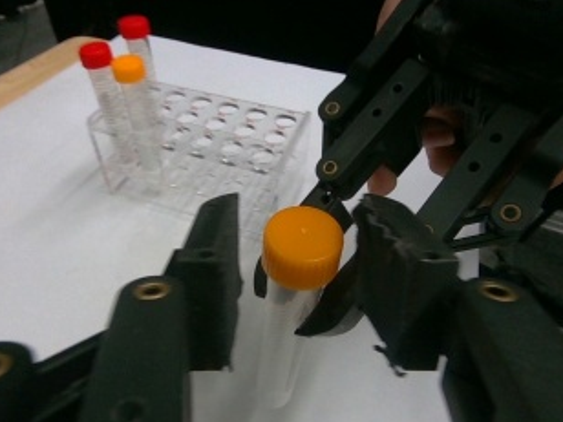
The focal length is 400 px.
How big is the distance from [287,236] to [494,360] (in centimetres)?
5.5

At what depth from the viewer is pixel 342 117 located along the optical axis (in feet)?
0.46

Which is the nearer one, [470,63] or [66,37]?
[470,63]

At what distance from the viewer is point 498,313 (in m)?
0.06

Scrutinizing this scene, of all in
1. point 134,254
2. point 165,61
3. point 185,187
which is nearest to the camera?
point 134,254

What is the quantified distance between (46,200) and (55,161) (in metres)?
0.05

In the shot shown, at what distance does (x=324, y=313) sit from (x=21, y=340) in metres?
0.22

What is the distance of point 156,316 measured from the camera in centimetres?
6.4

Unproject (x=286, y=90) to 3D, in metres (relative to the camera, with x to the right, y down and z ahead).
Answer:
(0.005, -0.143, 0.472)

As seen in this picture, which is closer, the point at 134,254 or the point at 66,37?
the point at 134,254

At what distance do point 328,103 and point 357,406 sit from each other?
0.18 m

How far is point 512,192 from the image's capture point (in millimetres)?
110

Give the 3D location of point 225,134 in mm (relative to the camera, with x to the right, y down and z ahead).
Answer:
(-42, -57, 294)

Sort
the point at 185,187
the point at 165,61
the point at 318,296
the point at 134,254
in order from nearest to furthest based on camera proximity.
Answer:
the point at 318,296 → the point at 134,254 → the point at 185,187 → the point at 165,61

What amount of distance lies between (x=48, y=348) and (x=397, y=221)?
0.803 feet

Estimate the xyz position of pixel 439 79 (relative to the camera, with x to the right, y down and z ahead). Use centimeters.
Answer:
(5.4, -4.5, 13.8)

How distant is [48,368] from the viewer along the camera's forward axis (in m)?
0.06

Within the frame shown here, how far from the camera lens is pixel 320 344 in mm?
254

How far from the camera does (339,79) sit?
0.49m

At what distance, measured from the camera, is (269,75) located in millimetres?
495

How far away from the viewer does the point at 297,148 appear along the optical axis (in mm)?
307

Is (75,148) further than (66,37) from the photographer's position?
No

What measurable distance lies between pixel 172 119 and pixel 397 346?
0.881 ft
